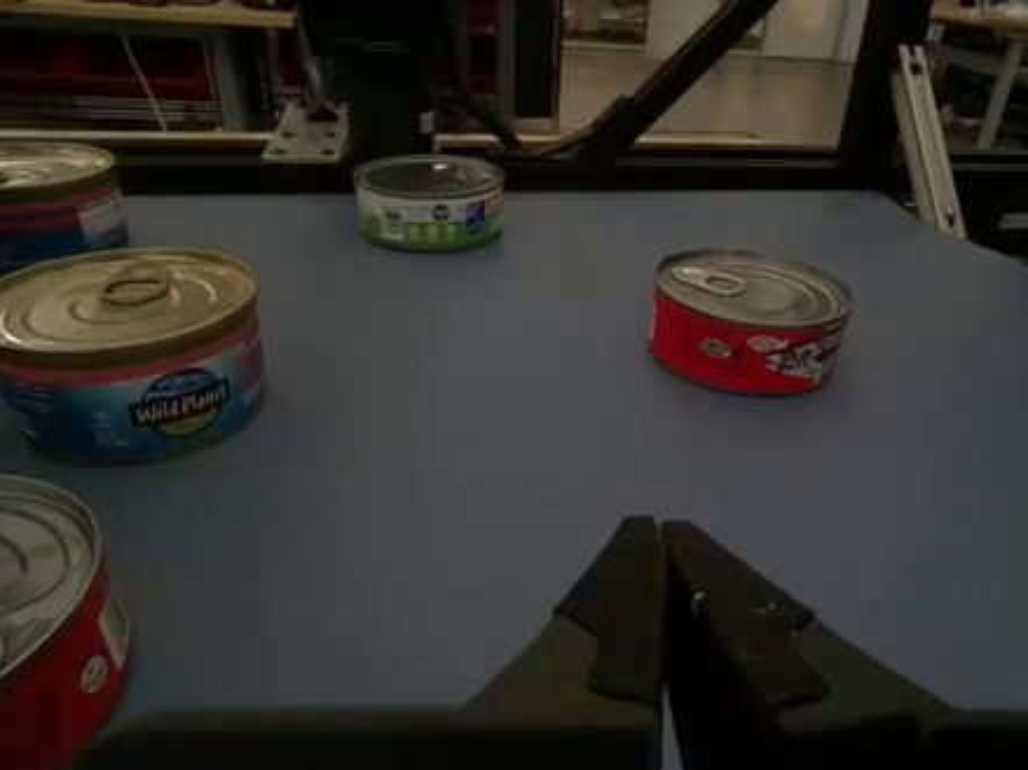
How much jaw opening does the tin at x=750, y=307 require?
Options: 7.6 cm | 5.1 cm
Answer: 7.6 cm
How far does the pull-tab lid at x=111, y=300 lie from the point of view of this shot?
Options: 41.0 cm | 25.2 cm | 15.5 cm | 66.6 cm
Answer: 25.2 cm
